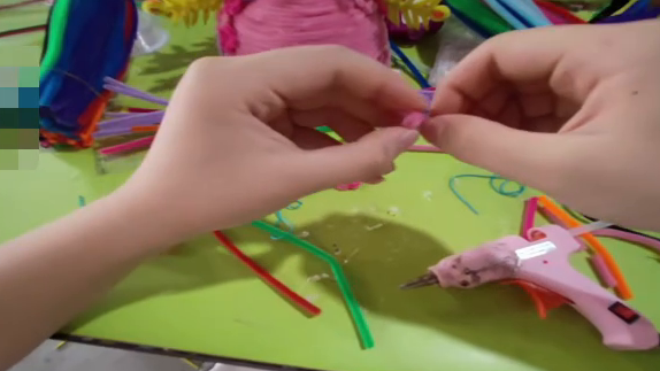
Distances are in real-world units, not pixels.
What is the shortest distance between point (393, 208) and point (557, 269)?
12.1cm

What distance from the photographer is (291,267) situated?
237 mm

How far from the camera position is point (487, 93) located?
149 millimetres

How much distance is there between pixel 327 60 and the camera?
12.5 centimetres

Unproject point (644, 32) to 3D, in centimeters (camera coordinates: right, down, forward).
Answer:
(8.6, -5.4, 10.8)

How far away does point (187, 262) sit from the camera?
24.0cm

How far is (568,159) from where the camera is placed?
11.2 cm

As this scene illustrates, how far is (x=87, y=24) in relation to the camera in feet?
1.149

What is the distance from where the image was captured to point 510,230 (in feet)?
0.873

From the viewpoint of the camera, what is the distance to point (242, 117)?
0.406ft

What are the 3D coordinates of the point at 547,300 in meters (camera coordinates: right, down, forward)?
(0.137, 0.096, 0.211)

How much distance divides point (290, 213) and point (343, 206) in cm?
4.2

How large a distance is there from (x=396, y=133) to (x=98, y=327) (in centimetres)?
23.1

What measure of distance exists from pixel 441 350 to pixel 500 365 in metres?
0.036

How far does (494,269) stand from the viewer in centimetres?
21.5

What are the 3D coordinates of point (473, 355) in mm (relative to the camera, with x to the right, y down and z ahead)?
(86, 134, 193)
